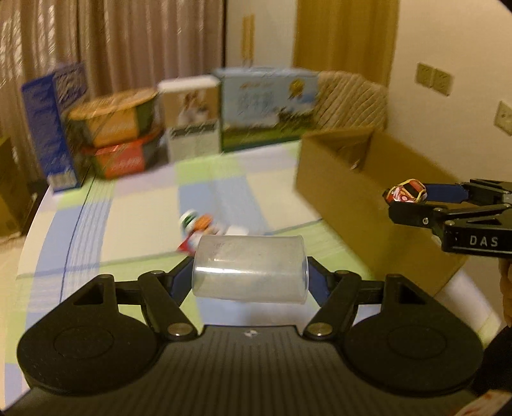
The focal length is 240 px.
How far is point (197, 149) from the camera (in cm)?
54.7
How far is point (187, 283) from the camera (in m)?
0.123
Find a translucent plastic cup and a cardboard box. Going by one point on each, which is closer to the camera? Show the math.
Translucent plastic cup: at (233, 268), depth ≈ 13.3 cm
Cardboard box: at (345, 169), depth ≈ 31.9 cm
Depths: 13.3 < 31.9
Answer: translucent plastic cup
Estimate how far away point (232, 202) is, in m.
0.441
